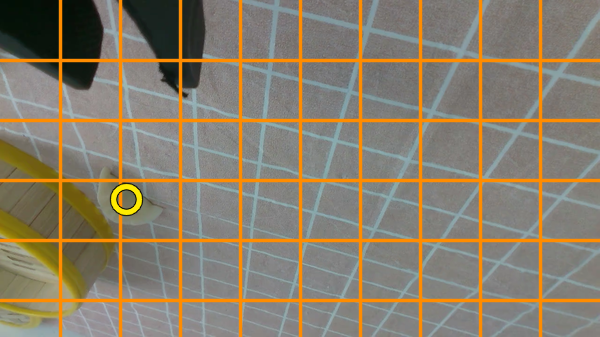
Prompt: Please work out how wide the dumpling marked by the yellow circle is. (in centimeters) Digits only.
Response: 5.5

